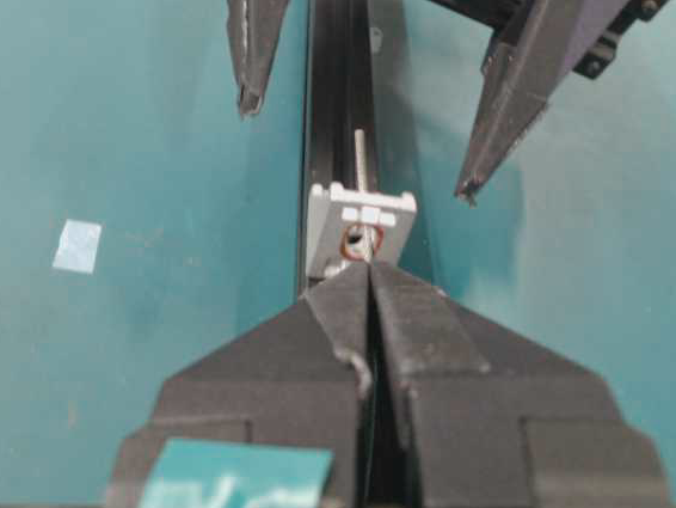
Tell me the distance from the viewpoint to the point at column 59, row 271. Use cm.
21.3 cm.
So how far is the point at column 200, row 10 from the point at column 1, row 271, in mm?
146 mm.
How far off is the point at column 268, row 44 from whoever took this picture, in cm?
19.4 cm.
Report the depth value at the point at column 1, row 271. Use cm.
20.9 cm.
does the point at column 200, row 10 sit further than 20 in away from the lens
No.
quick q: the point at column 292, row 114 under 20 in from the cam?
Yes.
